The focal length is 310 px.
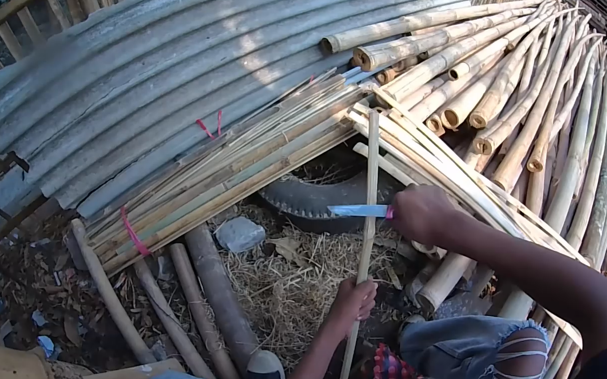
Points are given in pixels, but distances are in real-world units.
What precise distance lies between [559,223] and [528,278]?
76.9 cm

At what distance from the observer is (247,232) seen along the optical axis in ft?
3.05

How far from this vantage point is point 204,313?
76.8cm

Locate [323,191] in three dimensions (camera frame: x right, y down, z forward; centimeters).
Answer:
(5.7, 0.5, 86.5)

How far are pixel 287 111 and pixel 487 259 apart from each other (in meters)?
0.74

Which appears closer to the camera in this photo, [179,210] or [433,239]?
[433,239]

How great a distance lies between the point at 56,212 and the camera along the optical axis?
3.125 feet

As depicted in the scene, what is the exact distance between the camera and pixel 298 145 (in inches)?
34.72

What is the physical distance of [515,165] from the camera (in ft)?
2.78

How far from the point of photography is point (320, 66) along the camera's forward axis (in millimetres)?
1130

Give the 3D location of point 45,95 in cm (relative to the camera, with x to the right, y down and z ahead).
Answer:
(-66.5, -25.0, 55.7)

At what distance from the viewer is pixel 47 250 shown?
86.3cm

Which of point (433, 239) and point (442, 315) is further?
point (442, 315)

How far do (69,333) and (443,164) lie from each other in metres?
1.28

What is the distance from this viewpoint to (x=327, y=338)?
1.411ft

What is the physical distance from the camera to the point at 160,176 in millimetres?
881

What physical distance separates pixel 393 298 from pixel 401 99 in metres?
0.60

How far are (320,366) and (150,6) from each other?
0.88 meters

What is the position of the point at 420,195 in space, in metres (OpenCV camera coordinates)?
(0.168, 0.008, 0.420)

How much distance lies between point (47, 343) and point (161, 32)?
107.5 cm
